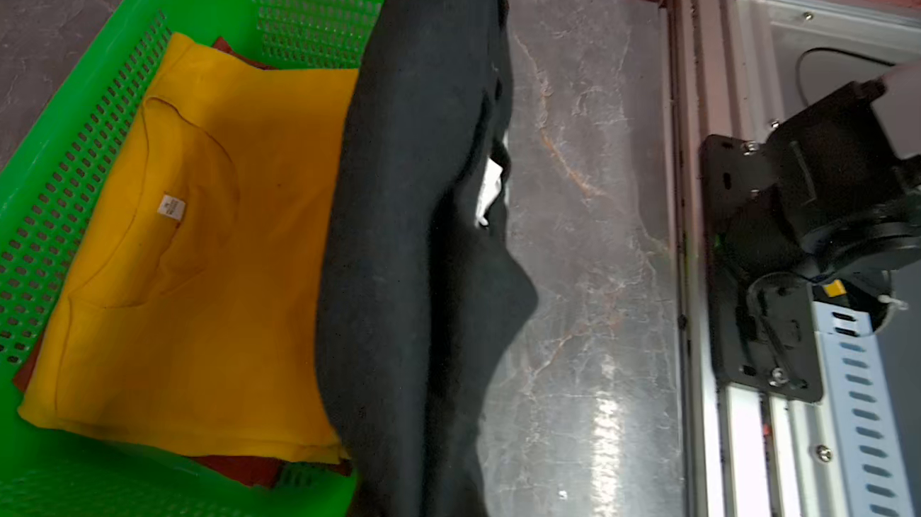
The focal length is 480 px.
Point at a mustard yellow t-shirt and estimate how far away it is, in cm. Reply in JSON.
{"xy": [182, 327], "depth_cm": 30.7}
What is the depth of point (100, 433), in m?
0.28
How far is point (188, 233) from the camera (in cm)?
33.8
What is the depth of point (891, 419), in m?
0.33
